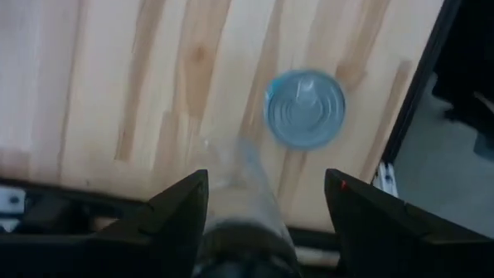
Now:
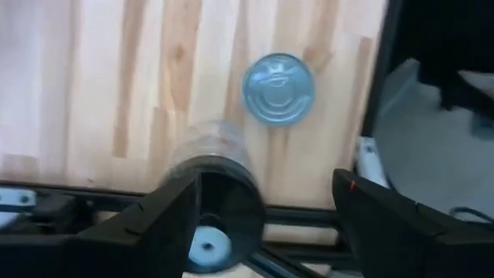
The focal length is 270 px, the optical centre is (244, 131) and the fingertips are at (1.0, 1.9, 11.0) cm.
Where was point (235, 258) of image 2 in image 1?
out of view
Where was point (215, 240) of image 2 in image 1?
out of view
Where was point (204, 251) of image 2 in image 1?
out of view
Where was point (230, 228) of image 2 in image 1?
out of view
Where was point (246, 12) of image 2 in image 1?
[279, 18]
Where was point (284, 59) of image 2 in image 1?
[317, 78]
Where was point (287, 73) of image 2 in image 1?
[317, 93]
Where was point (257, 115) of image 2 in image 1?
[277, 133]
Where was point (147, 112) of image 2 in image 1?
[156, 116]
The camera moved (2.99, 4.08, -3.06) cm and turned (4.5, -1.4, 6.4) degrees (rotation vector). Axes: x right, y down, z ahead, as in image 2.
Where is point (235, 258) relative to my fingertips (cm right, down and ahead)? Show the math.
In image 1: out of view, so can't triangulate
Depth ≈ 14.7 cm
Right of the camera = (x - centre x) · depth / focal length = (235 - 244) · 14.7 / 270 = -0.5 cm
Down from the camera = (y - centre y) · depth / focal length = (258 - 131) · 14.7 / 270 = 6.9 cm
Offset = (right, down, depth) - fingertips = (-0.5, 6.9, 14.7) - (1.0, 1.9, 11.0) = (-1.5, 5.0, 3.7) cm
Between the fingers? no
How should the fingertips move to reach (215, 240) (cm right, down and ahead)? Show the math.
In image 1: out of view, so can't triangulate
Depth ≈ 13.5 cm
Right of the camera = (x - centre x) · depth / focal length = (215 - 244) · 13.5 / 270 = -1.4 cm
Down from the camera = (y - centre y) · depth / focal length = (240 - 131) · 13.5 / 270 = 5.5 cm
Offset = (right, down, depth) - fingertips = (-1.4, 5.5, 13.5) - (1.0, 1.9, 11.0) = (-2.4, 3.6, 2.5) cm
Between the fingers? no
